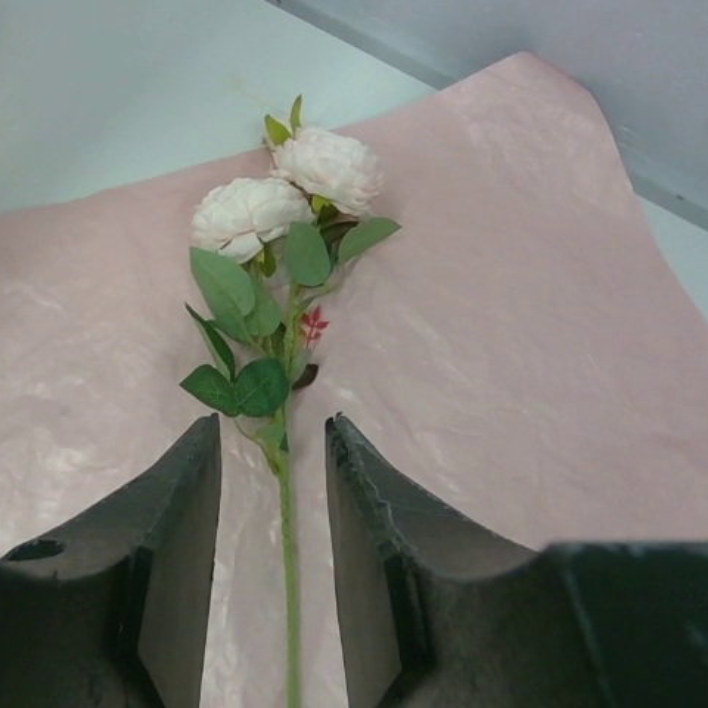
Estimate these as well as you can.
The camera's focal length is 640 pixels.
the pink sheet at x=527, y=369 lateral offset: Right: 16.0 cm.
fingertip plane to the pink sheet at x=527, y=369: 16.8 cm.
